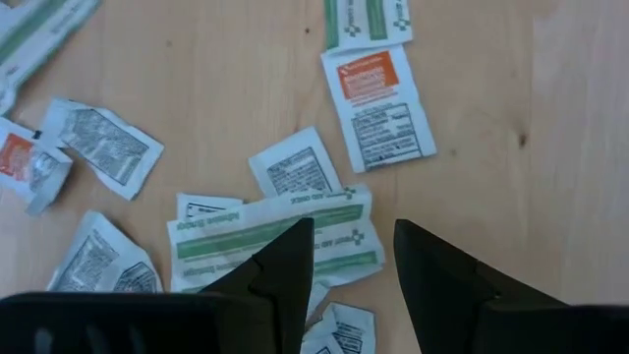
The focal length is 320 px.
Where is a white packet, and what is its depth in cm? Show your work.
Position in the image: (291, 167)
Endpoints: (260, 188), (328, 156)
Size in pixels = √((328 - 260)² + (188 - 156)²) = 75 px
True size ≈ 3.2 cm
Depth = focal length · true size / size in pixels = 320 · 3.2 / 75 = 13.7 cm
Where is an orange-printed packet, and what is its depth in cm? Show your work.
Position in the image: (387, 134)
Endpoints: (363, 50), (395, 162)
Size in pixels = √((395 - 363)² + (162 - 50)²) = 116 px
True size ≈ 4.7 cm
Depth = focal length · true size / size in pixels = 320 · 4.7 / 116 = 13.0 cm
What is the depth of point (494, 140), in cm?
11.8
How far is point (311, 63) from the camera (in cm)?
13.3
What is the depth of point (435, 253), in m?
0.079
